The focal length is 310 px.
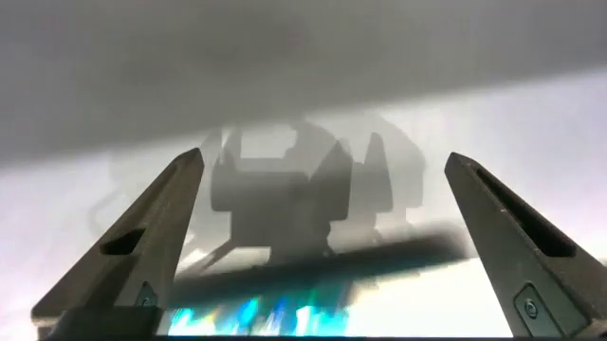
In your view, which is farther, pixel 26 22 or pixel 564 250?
pixel 26 22

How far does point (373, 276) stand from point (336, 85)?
0.13 m

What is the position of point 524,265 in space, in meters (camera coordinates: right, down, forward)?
(0.058, 0.023, 0.083)

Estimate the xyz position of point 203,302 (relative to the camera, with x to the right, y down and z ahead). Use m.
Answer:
(-0.063, 0.079, 0.198)

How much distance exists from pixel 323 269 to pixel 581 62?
0.781ft

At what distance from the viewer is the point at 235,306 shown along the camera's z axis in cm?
19.8

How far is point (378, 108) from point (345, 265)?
0.357 ft

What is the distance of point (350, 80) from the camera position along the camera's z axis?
0.22 meters

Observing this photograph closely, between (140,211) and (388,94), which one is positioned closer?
(140,211)

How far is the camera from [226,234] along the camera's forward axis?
20.1 centimetres

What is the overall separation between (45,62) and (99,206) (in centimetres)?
10.6

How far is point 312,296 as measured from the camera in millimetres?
198

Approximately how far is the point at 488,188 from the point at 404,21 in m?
0.17

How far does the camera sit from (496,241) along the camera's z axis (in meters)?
0.10

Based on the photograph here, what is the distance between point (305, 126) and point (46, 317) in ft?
0.56

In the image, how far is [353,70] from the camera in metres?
0.22

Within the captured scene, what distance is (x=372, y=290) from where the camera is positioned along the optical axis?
198 millimetres

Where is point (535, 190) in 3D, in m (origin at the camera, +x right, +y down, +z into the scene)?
(0.154, 0.009, 0.208)

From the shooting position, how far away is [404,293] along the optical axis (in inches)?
7.74

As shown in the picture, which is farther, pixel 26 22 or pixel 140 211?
pixel 26 22

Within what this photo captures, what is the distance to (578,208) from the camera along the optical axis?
0.676 ft
